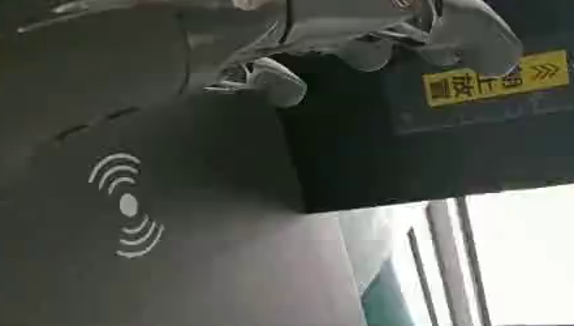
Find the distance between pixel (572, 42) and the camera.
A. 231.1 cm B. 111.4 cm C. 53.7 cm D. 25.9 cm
D.
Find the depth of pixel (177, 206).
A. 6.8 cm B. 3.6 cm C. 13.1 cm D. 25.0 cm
D.
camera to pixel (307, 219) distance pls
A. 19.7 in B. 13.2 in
B.
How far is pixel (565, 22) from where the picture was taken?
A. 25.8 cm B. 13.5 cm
A.
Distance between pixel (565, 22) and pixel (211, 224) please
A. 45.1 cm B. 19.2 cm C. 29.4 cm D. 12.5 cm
B.
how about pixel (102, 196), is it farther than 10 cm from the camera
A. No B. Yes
B.
